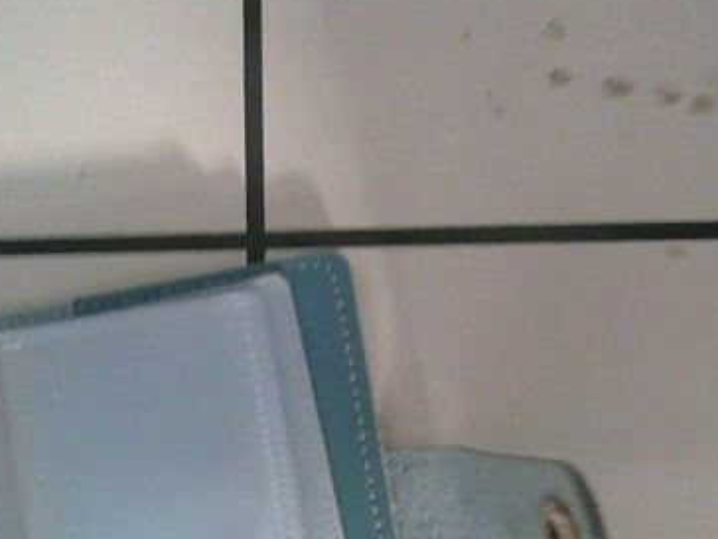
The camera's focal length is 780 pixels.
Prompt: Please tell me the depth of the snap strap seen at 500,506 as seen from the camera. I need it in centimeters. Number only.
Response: 15.0

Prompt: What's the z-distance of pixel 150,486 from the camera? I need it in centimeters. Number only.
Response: 15.6

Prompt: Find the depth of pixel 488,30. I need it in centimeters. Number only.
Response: 16.4

